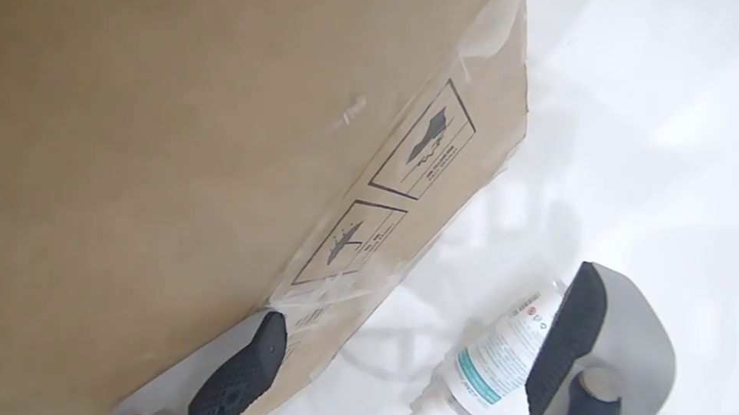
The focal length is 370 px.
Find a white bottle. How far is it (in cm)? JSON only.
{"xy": [475, 377], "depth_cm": 21.6}
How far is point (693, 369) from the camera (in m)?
0.208
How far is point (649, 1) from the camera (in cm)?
19.7
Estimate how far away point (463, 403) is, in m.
0.218
